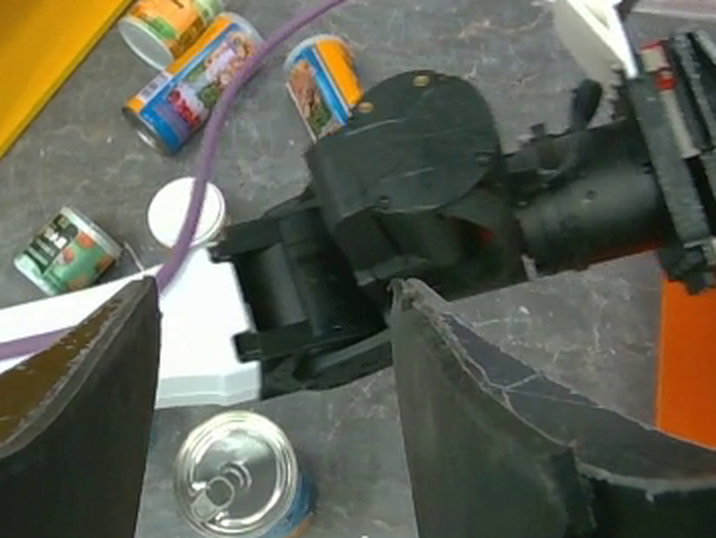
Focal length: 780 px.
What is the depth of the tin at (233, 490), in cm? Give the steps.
Actual size ≈ 8.3 cm
Opposite edges: (184, 515), (296, 459)
Size in the image = sqrt((296 - 184)^2 + (515 - 459)^2) = 125 px
Distance from the camera = focal length * actual size / size in the image = 780 * 8.3 / 125 = 51.8 cm
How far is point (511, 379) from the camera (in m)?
0.10
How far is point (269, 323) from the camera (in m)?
0.33
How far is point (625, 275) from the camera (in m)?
0.65
